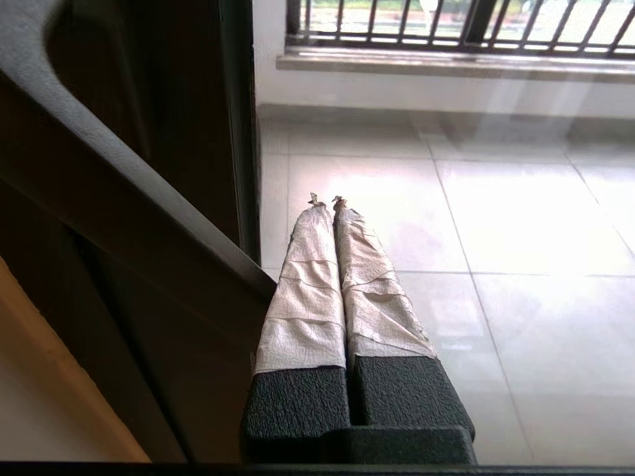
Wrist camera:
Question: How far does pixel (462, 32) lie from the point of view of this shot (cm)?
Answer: 197 centimeters

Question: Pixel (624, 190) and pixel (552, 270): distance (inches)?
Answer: 23 inches

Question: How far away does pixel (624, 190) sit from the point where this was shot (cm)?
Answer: 176 centimeters

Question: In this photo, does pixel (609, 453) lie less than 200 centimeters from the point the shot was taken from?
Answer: Yes

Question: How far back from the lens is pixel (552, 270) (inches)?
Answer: 58 inches

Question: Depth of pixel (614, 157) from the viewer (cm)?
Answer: 189 centimeters

